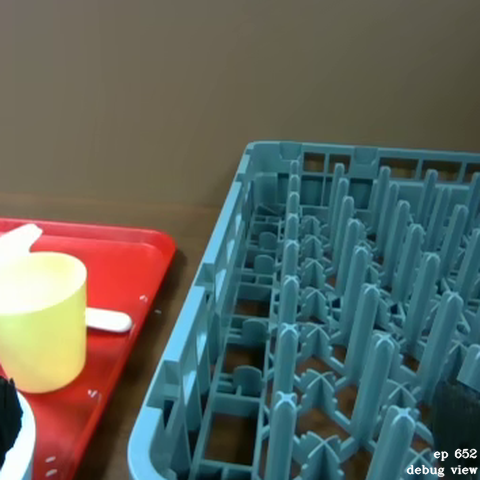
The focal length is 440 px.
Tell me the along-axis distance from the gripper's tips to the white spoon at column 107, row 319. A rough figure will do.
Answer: 10 in.
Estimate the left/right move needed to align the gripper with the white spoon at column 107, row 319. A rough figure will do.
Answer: Left 4 in.
